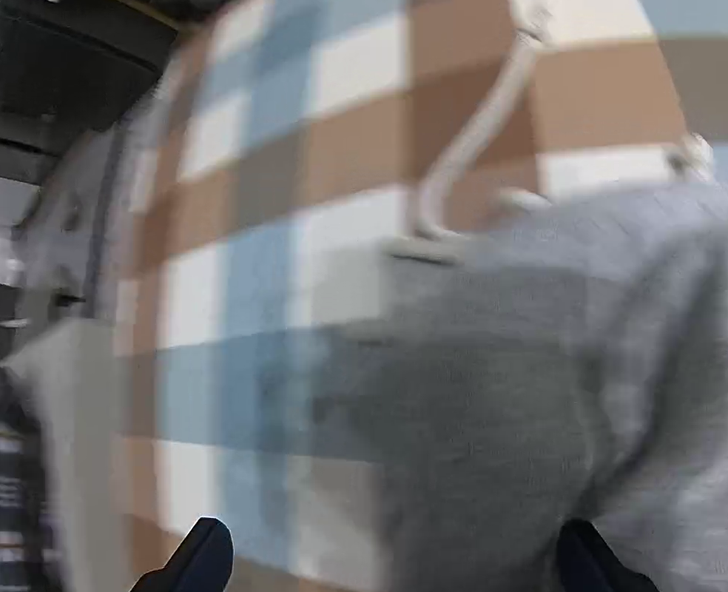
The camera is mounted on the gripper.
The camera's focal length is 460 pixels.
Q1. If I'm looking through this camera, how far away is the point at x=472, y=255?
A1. Approx. 15.5 centimetres.

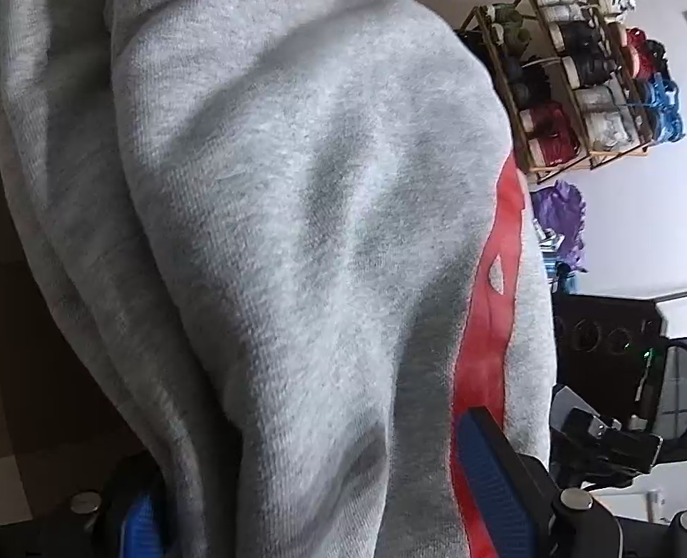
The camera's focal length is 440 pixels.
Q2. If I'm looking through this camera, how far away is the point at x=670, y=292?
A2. Approx. 115.9 centimetres.

